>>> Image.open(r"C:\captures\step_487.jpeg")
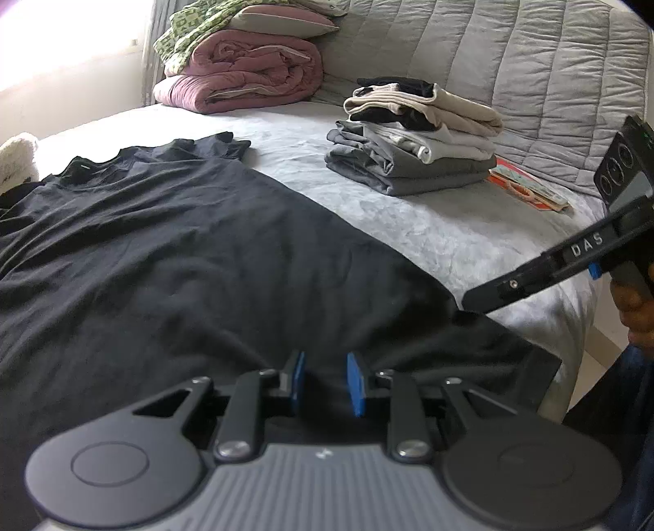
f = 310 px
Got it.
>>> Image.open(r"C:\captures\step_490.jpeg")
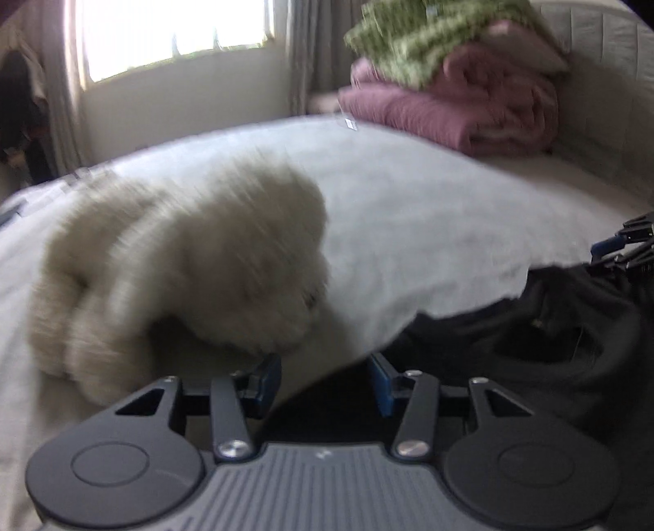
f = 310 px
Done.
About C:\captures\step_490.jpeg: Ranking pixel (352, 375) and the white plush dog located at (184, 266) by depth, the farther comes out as pixel (352, 375).
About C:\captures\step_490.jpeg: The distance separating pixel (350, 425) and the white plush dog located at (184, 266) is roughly 12 cm.
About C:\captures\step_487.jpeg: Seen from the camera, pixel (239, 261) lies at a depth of 22 cm.
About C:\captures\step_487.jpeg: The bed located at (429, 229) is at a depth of 29 cm.
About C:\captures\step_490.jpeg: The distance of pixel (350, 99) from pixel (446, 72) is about 47 cm.
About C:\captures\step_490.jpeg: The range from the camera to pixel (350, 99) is 94 cm.
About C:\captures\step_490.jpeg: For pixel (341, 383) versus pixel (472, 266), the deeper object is pixel (472, 266).
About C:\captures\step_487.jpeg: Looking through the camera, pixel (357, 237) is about 25 cm away.
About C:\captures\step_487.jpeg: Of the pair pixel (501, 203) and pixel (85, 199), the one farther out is pixel (501, 203).
